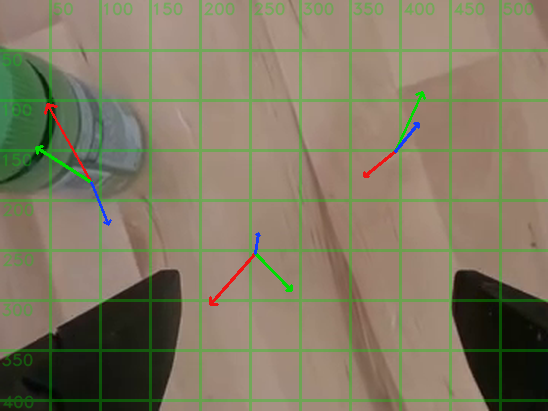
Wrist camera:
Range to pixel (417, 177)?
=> Roughly 216 millimetres
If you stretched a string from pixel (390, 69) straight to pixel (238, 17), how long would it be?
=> Roughly 73 millimetres
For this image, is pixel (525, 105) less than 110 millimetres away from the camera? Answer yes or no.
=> No
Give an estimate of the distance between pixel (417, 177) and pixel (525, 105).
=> Roughly 56 millimetres
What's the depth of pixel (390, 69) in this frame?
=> Roughly 218 millimetres
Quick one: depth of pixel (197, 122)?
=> Roughly 226 millimetres
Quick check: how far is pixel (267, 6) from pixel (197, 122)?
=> Roughly 62 millimetres
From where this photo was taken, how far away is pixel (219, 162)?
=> Roughly 225 millimetres
